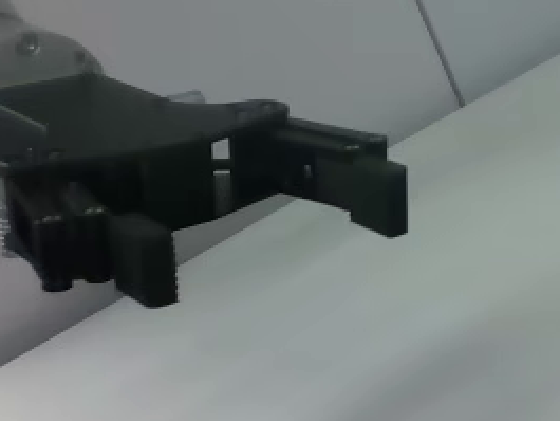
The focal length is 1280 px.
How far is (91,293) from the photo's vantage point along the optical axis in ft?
2.941

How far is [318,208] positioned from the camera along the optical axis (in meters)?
0.870

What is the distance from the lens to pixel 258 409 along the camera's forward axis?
636 mm

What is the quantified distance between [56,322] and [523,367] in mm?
433

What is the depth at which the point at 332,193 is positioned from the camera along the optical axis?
0.421 meters

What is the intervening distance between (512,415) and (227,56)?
1.396ft

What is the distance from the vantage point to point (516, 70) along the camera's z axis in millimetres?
936

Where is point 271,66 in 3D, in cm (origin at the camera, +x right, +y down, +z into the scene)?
(-0.6, -10.0, 89.0)

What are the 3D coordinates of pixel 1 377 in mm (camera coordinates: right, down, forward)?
(-181, 109, 853)

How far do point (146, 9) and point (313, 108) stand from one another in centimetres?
13.6

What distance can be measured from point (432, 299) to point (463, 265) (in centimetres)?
3.2

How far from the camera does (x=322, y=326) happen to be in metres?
0.689

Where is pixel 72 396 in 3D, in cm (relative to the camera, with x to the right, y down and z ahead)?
(-12.1, 10.9, 76.6)

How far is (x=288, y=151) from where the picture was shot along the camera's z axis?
1.408 feet

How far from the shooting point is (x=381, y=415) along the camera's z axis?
57.4cm

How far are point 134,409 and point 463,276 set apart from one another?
194 millimetres

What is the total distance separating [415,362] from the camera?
60.3 centimetres

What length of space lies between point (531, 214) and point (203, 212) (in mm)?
328
